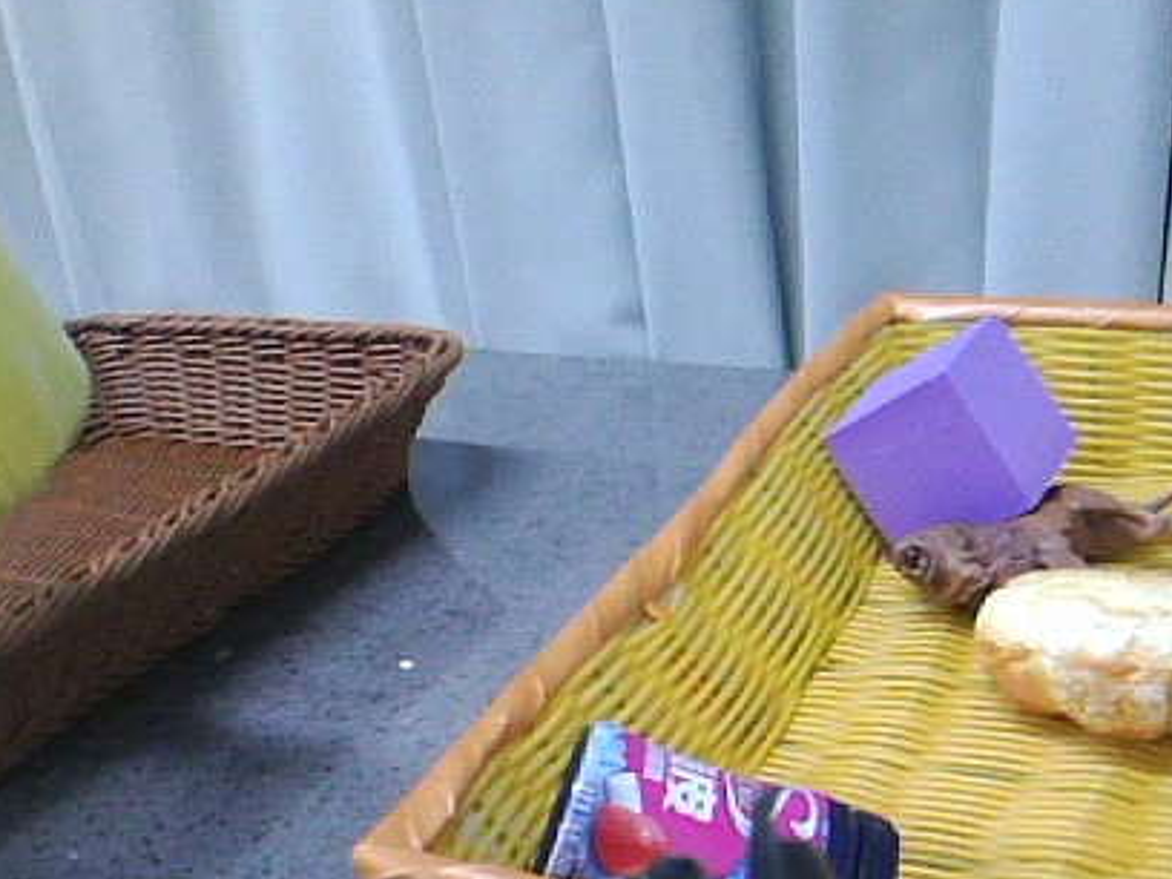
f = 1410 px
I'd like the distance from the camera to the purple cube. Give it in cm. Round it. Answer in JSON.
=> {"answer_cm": 49}
